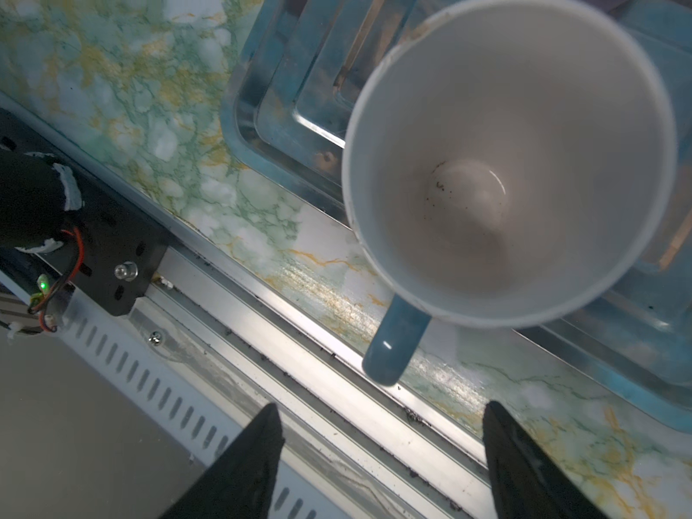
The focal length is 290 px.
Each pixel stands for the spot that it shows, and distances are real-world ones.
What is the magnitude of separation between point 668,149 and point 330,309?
173 mm

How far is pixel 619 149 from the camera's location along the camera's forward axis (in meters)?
0.068

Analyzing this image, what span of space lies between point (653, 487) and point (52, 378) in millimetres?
424

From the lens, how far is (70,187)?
0.237 metres

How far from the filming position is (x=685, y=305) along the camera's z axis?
13.8cm

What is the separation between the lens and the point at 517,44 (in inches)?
3.00

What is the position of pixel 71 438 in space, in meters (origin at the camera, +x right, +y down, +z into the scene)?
(-0.214, 0.132, 0.262)

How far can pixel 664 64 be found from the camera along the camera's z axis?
0.451 feet

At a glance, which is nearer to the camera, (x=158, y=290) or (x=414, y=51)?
(x=414, y=51)

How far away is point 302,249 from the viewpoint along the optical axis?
20.4 centimetres

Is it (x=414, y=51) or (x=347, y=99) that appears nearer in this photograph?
(x=414, y=51)

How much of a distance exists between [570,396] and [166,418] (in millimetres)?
276

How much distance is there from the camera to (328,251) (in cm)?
19.8

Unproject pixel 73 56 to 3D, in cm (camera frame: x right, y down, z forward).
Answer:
(-21.5, -15.2, 25.7)

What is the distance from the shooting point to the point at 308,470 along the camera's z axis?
205mm
